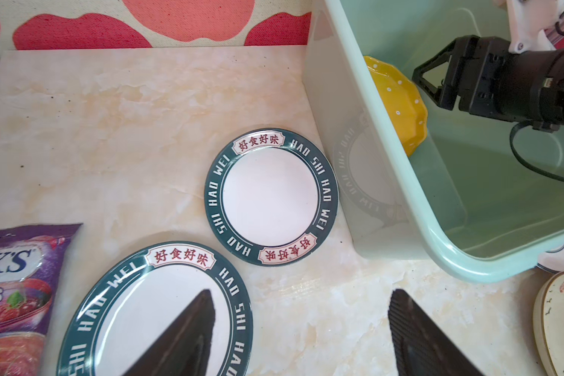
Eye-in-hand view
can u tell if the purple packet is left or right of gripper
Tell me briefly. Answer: The answer is left.
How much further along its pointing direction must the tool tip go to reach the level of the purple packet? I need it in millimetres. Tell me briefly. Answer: About 120 millimetres.
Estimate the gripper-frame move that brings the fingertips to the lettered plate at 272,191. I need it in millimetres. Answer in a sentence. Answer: The gripper should go 40 millimetres left, 115 millimetres down and 239 millimetres forward.
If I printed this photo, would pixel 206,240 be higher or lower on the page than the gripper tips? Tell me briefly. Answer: In the photo, pixel 206,240 appears higher than the gripper tips.
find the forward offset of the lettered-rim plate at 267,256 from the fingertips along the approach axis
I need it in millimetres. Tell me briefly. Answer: 168 millimetres along the approach axis.
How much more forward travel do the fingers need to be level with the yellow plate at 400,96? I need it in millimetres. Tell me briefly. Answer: 395 millimetres or so.
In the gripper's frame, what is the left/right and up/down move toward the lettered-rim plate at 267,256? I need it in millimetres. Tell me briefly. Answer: You'd move 42 millimetres left and 157 millimetres down.
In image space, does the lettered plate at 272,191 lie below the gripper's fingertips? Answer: No.
